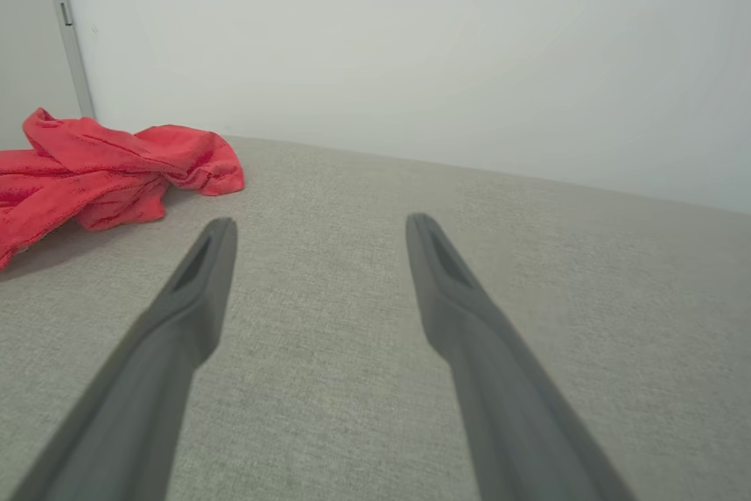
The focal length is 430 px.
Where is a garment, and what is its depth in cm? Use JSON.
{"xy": [72, 180], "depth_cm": 29.8}
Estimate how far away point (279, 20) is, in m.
0.65
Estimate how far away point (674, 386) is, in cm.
23.1
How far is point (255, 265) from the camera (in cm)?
30.4
